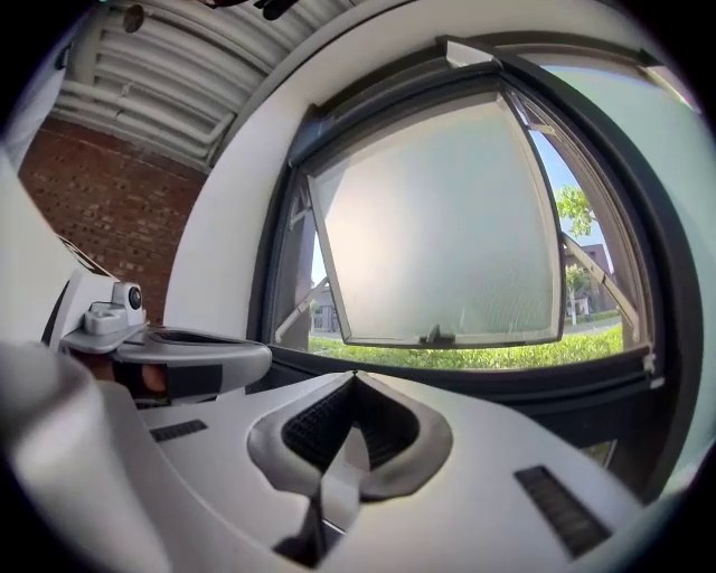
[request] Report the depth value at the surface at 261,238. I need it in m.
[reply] 0.549 metres
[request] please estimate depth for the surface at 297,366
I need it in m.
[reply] 0.378 metres
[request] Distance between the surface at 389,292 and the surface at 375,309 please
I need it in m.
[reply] 0.095 metres
